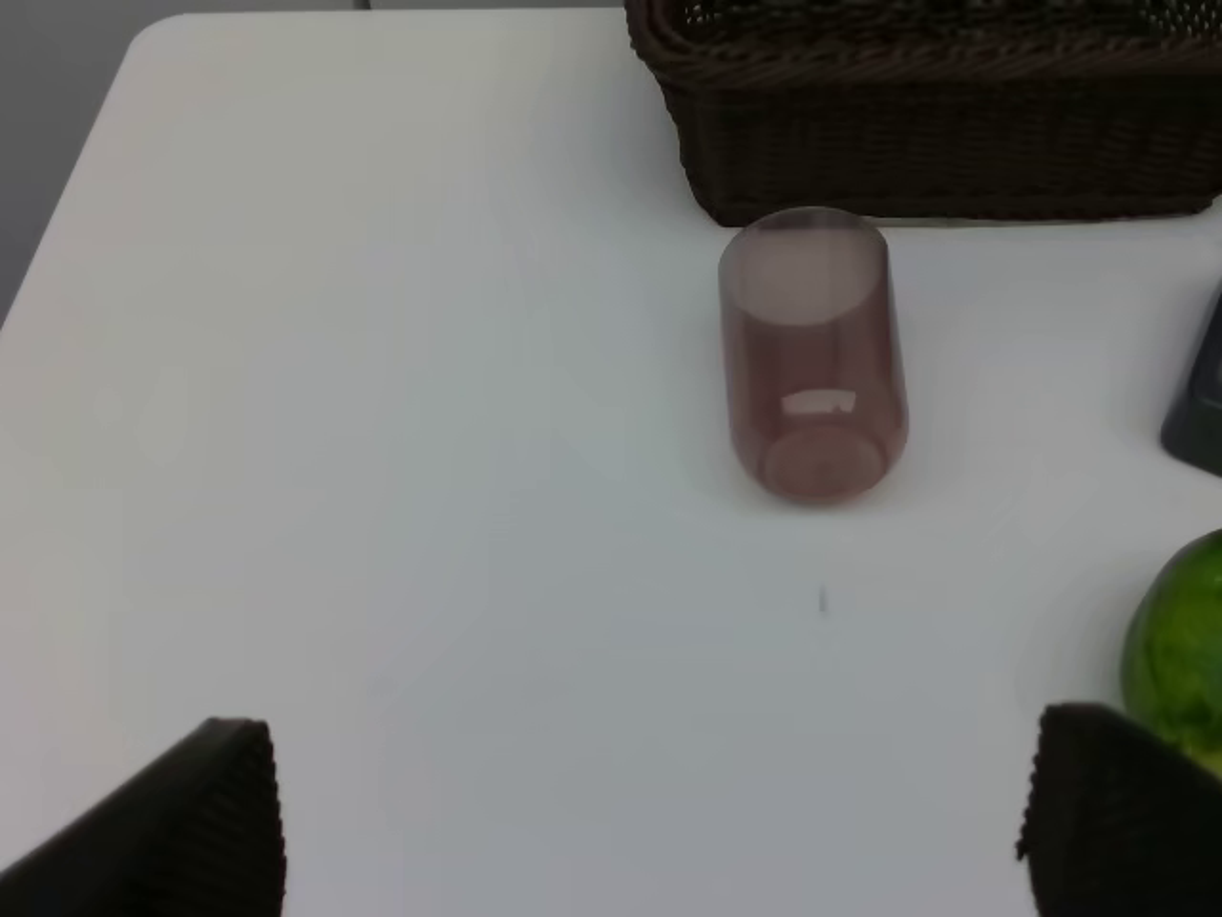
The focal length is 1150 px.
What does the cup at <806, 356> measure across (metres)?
0.061 metres.
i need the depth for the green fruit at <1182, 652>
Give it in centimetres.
33.4 centimetres.
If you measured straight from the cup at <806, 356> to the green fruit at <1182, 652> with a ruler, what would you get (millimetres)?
147 millimetres.
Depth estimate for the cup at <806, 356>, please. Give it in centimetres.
39.6 centimetres.
